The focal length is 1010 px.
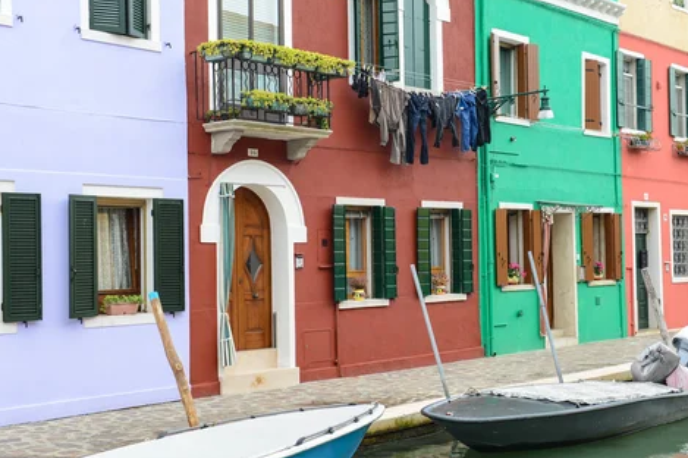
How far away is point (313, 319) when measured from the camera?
45.7 ft

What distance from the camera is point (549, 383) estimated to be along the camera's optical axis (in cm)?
1220

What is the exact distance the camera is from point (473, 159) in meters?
16.9

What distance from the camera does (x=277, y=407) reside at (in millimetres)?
11445

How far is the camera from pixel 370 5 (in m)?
15.3

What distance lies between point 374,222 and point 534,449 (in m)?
5.30

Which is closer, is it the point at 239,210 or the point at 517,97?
the point at 239,210

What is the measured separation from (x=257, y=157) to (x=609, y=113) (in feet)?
31.6

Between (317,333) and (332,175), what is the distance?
2.25 meters

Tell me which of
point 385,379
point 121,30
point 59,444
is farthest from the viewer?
point 385,379

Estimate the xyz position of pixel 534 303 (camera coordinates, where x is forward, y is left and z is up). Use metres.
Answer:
(17.86, -3.37, -1.31)

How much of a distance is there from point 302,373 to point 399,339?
2056mm

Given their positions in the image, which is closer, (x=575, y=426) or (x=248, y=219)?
(x=575, y=426)

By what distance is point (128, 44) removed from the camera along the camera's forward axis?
38.9 feet

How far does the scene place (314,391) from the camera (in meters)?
12.8

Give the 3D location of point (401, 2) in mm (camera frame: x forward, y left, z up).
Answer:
(15412, -867, 3433)

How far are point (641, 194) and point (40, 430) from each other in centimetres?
1462

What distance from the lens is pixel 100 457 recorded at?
311 inches

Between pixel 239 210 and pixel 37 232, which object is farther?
pixel 239 210

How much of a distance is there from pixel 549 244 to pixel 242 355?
7471mm

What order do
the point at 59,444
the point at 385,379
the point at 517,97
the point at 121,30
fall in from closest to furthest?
the point at 59,444 < the point at 121,30 < the point at 385,379 < the point at 517,97

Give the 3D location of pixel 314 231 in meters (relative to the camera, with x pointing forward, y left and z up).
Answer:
(14.05, 0.41, -0.03)

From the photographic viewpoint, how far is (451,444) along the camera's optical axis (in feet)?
36.3
